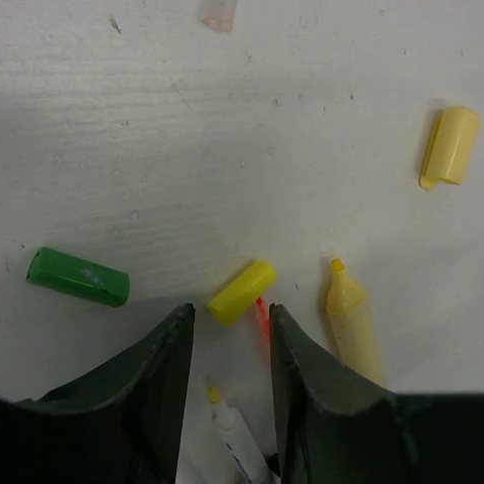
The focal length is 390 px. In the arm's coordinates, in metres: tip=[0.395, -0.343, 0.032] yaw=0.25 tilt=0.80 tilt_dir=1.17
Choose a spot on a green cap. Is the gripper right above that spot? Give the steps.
Green cap: pixel (53, 269)
Where the gripper would land: (222, 300)
Error right in the picture ≈ -0.058 m
Error up in the picture ≈ 0.022 m
Picture right, in the arm's axes = (cos(yaw), sin(yaw)) = (cos(0.25), sin(0.25)) = (0.969, 0.247)
Picture up, in the arm's axes = (-sin(yaw), cos(yaw)) = (-0.247, 0.969)
Move = error right × picture right + error up × picture up = -0.058 × (0.969, 0.247) + 0.022 × (-0.247, 0.969) = (-0.062, 0.007) m
Goal = tip + move = (0.395, -0.343) + (-0.062, 0.007) = (0.333, -0.336) m
Distance to move = √((-0.062)² + 0.007²) = 0.062 m
Lined up (within 0.02 m)? 0.062 ≥ 0.02, so no
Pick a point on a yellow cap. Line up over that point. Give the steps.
Yellow cap: pixel (230, 303)
Where the gripper would land: (222, 300)
Error right in the picture ≈ 0.004 m
Error up in the picture ≈ -0.002 m
Picture right, in the arm's axes = (cos(yaw), sin(yaw)) = (cos(0.25), sin(0.25)) = (0.969, 0.247)
Picture up, in the arm's axes = (-sin(yaw), cos(yaw)) = (-0.247, 0.969)
Move = error right × picture right + error up × picture up = 0.004 × (0.969, 0.247) + (-0.002) × (-0.247, 0.969) = (0.004, -0.001) m
Goal = tip + move = (0.395, -0.343) + (0.004, -0.001) = (0.399, -0.344) m
Distance to move = √(0.004² + (-0.001)²) = 0.004 m
Lined up already (within 0.02 m)? 0.004 < 0.02, so yes
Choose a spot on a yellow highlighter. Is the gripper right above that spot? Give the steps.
Yellow highlighter: pixel (347, 299)
Where the gripper would land: (222, 300)
Error right in the picture ≈ 0.070 m
Error up in the picture ≈ -0.014 m
Picture right, in the arm's axes = (cos(yaw), sin(yaw)) = (cos(0.25), sin(0.25)) = (0.969, 0.247)
Picture up, in the arm's axes = (-sin(yaw), cos(yaw)) = (-0.247, 0.969)
Move = error right × picture right + error up × picture up = 0.070 × (0.969, 0.247) + (-0.014) × (-0.247, 0.969) = (0.071, 0.004) m
Goal = tip + move = (0.395, -0.343) + (0.071, 0.004) = (0.466, -0.339) m
Distance to move = √(0.071² + 0.004²) = 0.071 m
Lined up (within 0.02 m)? 0.071 ≥ 0.02, so no
